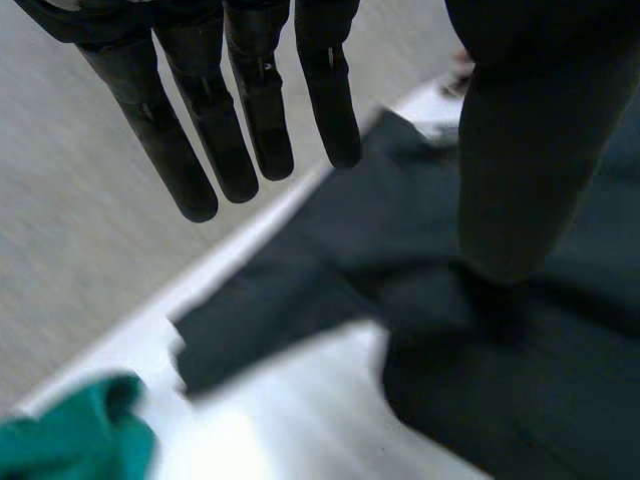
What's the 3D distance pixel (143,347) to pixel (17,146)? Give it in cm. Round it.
36 cm
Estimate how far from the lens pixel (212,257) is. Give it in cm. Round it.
71 cm
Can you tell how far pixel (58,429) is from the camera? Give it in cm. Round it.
32 cm
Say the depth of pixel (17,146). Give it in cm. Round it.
59 cm
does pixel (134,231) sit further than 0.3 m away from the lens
Yes
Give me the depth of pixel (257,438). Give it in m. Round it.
0.29 m
